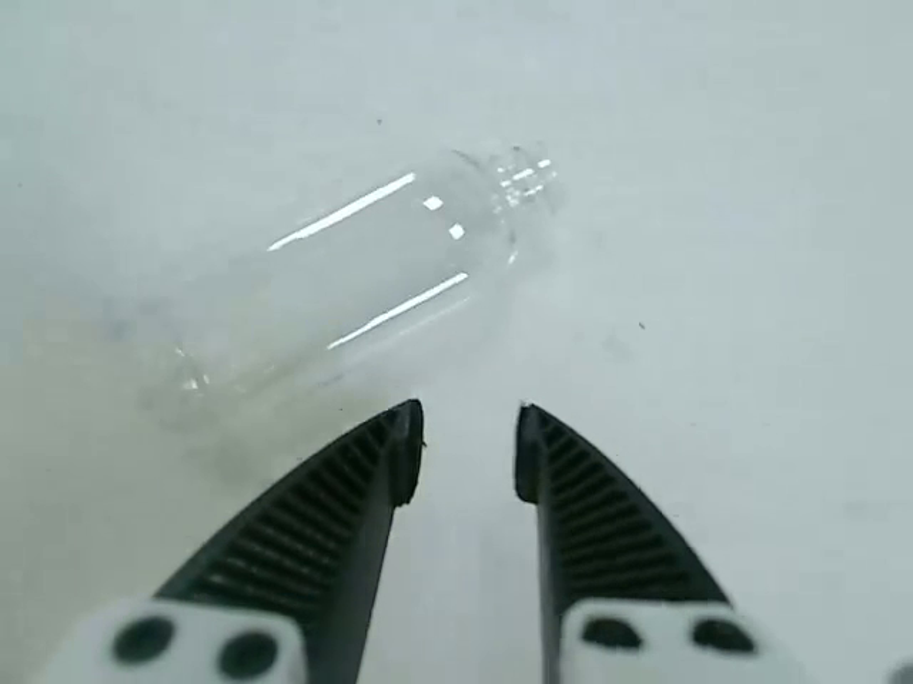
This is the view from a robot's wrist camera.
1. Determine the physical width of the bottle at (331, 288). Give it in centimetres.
About 4.1 cm.
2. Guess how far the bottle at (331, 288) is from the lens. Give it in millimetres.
Close to 183 mm.
